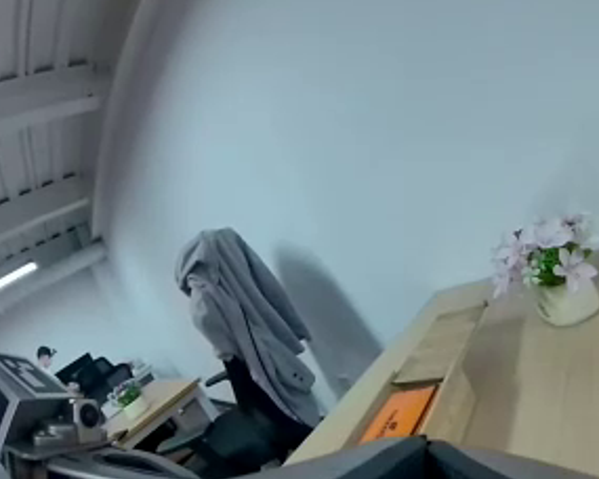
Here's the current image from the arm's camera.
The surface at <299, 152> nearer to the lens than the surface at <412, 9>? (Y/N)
N.

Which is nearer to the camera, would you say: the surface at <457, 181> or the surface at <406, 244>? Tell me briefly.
The surface at <457, 181>, it seems.

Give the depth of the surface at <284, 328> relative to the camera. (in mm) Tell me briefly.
Depth: 1297 millimeters.

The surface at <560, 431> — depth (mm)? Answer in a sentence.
It's 228 millimeters away.

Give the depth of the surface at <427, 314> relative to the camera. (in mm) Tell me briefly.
798 millimeters or so.

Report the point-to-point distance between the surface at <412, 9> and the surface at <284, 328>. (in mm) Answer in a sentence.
The distance is about 1173 millimeters.

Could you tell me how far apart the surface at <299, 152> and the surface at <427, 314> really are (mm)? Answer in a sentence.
I'd say 710 millimeters.

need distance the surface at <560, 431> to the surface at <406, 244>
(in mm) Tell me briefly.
~745 millimeters

